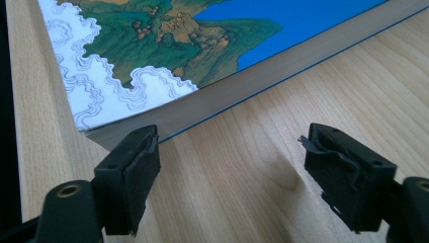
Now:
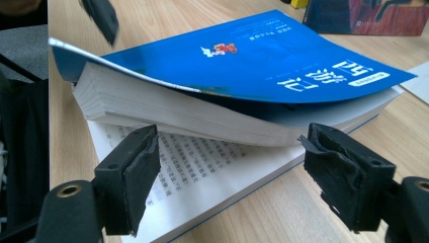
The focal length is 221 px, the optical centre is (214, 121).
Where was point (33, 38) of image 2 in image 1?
out of view
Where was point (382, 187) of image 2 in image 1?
on the gripper
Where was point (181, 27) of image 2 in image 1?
out of view
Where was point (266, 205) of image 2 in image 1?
[281, 105]
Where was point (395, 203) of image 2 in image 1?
on the gripper
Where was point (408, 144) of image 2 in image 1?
out of view
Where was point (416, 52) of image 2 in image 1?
out of view
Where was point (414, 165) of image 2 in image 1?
out of view
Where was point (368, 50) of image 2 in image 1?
out of view
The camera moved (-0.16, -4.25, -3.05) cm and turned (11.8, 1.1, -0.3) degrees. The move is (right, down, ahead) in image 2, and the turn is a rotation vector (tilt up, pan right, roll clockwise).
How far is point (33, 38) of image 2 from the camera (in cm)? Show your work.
Match in image 1: out of view, so can't triangulate
Depth by eye ≈ 133.5 cm
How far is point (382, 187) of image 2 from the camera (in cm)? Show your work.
Match in image 1: it moves with the camera, so can't triangulate
Depth by eye ≈ 6.4 cm
